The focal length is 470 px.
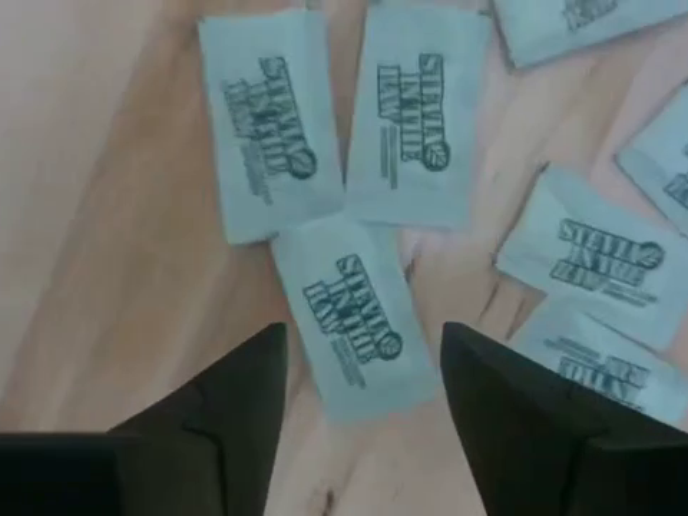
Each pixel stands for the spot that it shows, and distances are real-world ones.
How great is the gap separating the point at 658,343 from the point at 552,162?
67 millimetres

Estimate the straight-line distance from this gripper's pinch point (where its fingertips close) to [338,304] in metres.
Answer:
0.03

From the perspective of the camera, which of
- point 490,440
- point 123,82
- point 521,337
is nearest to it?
point 490,440

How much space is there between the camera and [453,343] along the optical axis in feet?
0.32

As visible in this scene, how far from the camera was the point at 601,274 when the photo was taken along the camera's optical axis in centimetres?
14.6

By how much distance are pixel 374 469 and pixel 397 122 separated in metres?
0.10

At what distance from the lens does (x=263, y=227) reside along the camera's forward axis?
131mm

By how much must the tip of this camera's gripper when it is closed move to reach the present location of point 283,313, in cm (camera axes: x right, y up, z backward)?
(-2.3, 0.3, -2.7)

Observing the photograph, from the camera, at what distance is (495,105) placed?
137 millimetres

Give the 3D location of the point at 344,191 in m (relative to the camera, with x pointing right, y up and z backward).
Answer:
(0.000, 0.019, -0.133)

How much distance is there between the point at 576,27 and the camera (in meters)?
0.14

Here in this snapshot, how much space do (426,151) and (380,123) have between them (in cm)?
1.5

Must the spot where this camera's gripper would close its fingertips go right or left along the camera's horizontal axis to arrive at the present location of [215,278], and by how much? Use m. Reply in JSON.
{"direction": "left", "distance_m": 0.042}

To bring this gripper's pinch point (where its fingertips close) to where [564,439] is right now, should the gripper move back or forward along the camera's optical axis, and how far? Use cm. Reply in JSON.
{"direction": "back", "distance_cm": 4.9}

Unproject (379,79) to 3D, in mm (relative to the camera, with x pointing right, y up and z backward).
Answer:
(10, 50, -131)

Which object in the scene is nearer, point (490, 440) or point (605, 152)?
point (490, 440)

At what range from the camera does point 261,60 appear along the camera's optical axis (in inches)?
5.00

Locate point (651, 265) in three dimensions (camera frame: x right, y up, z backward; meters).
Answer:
(0.095, -0.002, -0.147)

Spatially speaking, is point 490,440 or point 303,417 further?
point 303,417

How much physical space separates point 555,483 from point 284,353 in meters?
0.06

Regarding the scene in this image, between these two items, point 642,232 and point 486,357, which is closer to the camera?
point 486,357

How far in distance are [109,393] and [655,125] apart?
0.593 ft

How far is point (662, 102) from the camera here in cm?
14.3

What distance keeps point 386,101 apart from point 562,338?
9.0 cm

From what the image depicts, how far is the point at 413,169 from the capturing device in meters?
0.14

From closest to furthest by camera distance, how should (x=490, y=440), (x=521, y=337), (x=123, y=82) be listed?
(x=490, y=440), (x=123, y=82), (x=521, y=337)

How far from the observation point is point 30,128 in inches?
4.82
